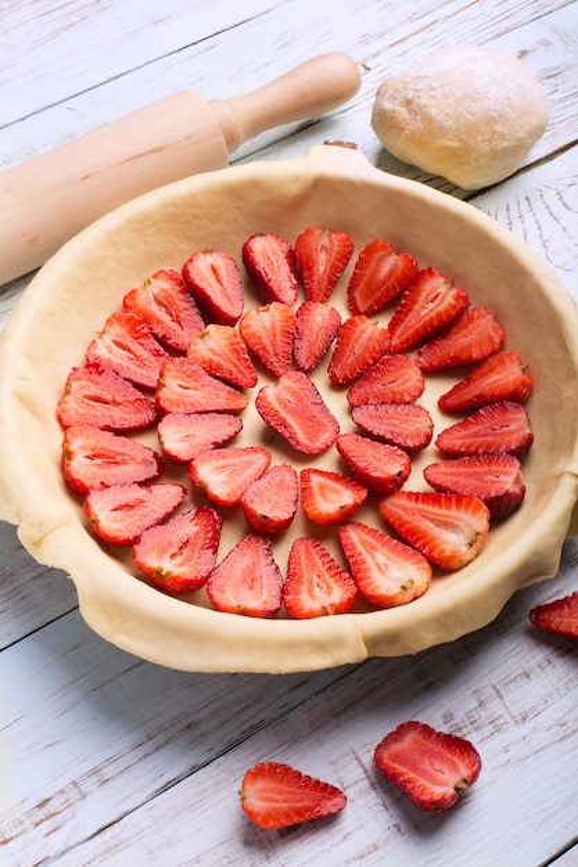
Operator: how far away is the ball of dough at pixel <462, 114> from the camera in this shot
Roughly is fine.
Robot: The ball of dough at pixel <462, 114> appears at a camera distance of 799 mm.
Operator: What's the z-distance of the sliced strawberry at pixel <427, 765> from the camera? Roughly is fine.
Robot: The z-distance from the camera to the sliced strawberry at pixel <427, 765> is 666 mm.
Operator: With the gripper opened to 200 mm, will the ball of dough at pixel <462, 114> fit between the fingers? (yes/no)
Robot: Yes
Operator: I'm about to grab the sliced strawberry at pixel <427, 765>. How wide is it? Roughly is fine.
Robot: The sliced strawberry at pixel <427, 765> has a width of 31 mm.
